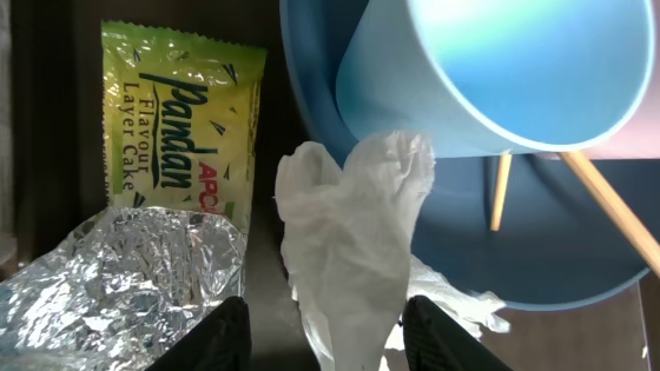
checking depth order, the spot at pixel [28, 151] or the spot at pixel [561, 140] nearer the camera?
It's the spot at pixel [561, 140].
checking depth order, the spot at pixel [162, 211] or the spot at pixel [506, 205] nearer the camera?
It's the spot at pixel [162, 211].
checking depth order, the spot at pixel [130, 295] or the spot at pixel [395, 307] nearer the camera?
It's the spot at pixel [395, 307].
From this vantage point, how far off is the spot at pixel [217, 350]? No need to be exact.
Close to 76 millimetres.
Any idea how far the spot at pixel [395, 307] is from the spot at pixel [130, 295]? No need to be exact.
Roughly 94 millimetres in a straight line.
Distance from the spot at pixel [561, 140] to the spot at pixel [217, 350]? No need to be exact.
It comes to 95 millimetres.
